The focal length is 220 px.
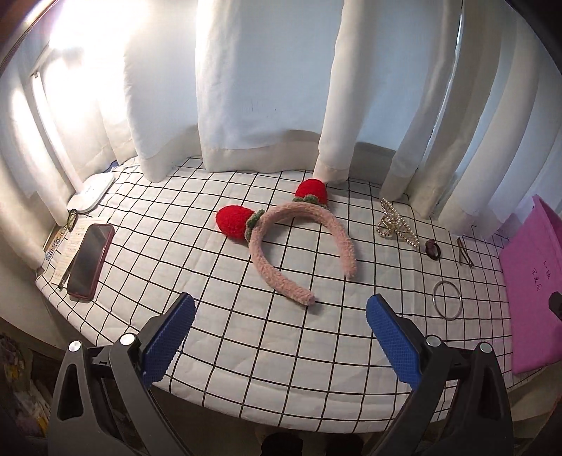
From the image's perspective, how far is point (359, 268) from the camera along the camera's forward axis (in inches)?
12.00

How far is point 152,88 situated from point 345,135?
1.148 ft

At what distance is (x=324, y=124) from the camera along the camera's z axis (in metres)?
0.297

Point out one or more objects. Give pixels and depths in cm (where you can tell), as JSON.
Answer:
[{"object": "bangle", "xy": [447, 299]}, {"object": "fuzzy headband", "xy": [299, 245], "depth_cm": 32.8}]

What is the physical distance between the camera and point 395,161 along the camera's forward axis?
1.072 ft

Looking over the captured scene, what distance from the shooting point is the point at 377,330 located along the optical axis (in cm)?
9.6

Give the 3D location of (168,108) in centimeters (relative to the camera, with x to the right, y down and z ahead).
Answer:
(-22.4, -25.0, 33.1)

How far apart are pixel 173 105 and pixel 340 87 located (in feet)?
1.047

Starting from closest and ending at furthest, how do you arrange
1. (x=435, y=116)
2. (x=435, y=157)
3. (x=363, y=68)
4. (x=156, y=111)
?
1. (x=363, y=68)
2. (x=435, y=116)
3. (x=435, y=157)
4. (x=156, y=111)

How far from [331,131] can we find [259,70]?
0.148m

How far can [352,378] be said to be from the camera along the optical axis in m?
0.211

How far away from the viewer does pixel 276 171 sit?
433mm

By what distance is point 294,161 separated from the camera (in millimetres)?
425

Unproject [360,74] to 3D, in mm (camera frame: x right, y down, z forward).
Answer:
(104, -209, 210)

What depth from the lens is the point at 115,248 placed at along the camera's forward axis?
0.308 meters

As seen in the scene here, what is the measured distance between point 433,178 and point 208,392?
1.576 feet

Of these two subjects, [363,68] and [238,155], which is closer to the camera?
[363,68]
